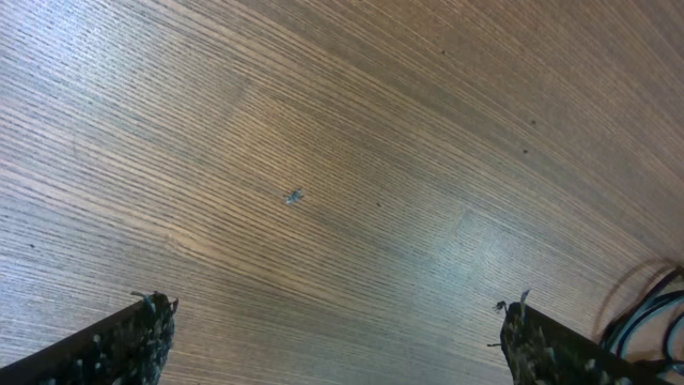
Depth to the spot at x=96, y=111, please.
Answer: 6.5in
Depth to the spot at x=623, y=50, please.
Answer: 10.0in
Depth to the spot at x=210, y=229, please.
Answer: 7.6in
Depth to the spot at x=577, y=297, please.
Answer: 11.8in
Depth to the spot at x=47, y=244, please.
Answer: 6.7in
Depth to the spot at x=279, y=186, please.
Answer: 7.8in
